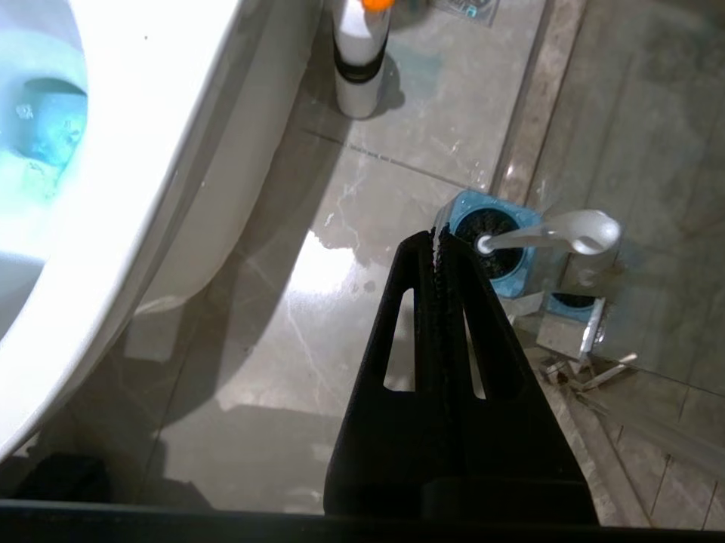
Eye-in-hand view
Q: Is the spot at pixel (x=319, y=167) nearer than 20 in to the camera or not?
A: No.
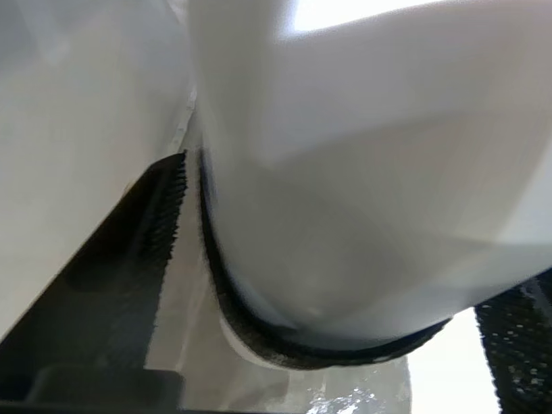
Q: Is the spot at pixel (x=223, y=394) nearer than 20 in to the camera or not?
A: Yes.
